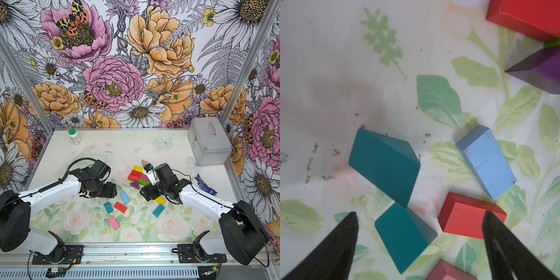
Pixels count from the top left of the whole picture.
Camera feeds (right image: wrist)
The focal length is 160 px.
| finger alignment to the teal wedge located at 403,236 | 1.5 cm left and 4.3 cm down |
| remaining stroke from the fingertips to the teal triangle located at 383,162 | 2.5 cm |
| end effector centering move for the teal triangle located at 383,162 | 2.6 cm left and 2.1 cm up |
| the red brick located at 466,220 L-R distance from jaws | 4.0 cm right |
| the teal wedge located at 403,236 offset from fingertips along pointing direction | 1.9 cm |
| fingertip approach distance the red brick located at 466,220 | 3.5 cm |
